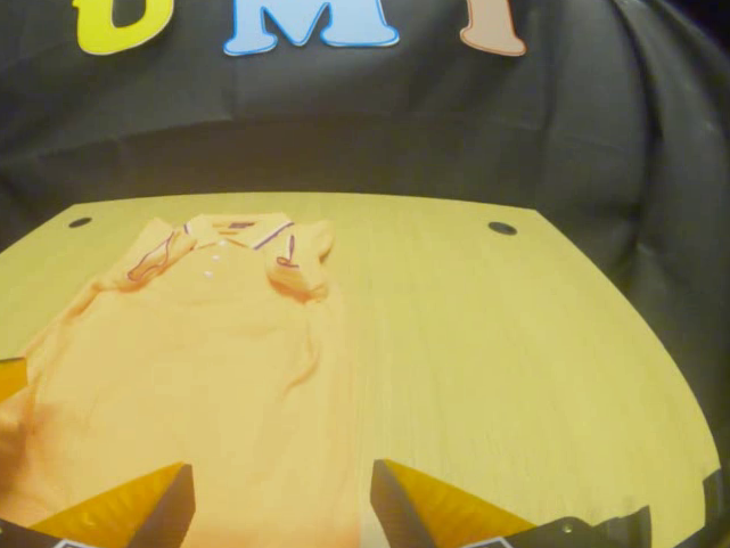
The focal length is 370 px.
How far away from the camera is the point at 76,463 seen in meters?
0.171

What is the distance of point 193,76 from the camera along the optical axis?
0.603m

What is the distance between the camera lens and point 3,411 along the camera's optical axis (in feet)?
0.592

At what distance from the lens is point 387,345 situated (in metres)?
0.341

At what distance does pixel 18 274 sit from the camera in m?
0.405

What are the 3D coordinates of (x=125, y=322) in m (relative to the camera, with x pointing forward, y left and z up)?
(0.326, 0.254, -0.056)

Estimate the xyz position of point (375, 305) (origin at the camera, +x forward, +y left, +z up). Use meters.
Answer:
(0.397, -0.012, -0.039)

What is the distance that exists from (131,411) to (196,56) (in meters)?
0.762

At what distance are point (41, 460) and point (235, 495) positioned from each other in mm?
167

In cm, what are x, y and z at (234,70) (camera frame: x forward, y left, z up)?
(60.6, 23.4, 48.8)

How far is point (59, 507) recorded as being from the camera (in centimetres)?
13.2

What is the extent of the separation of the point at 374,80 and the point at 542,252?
475mm

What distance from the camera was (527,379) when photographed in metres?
0.310

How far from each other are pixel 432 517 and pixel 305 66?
777 mm

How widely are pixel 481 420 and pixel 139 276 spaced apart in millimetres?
422

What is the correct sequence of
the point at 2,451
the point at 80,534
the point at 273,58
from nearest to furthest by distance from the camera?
the point at 80,534, the point at 2,451, the point at 273,58

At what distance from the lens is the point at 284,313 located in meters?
0.366

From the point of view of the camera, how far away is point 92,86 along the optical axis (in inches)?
22.37

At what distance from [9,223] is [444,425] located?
4.169 feet

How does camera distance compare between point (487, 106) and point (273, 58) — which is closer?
point (273, 58)

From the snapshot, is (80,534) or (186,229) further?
(186,229)

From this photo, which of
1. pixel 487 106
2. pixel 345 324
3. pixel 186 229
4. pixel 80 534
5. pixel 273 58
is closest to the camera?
pixel 80 534

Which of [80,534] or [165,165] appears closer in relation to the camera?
[80,534]
